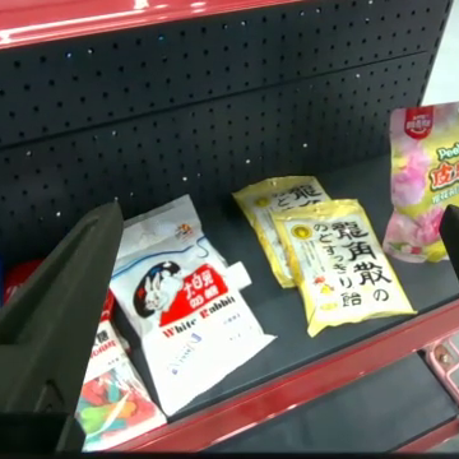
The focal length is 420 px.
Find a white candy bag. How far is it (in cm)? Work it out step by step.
Location: (193, 320)
Edges: (133, 327), (226, 271)
Apparent span = √((226 − 133)² + (327 − 271)²) = 109 px
Actual span ≈ 11.9 cm
Depth = focal length × actual span / apparent span = 420 × 11.9 / 109 = 45.9 cm
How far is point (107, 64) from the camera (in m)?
0.448
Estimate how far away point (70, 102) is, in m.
0.458
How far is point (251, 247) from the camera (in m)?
0.567
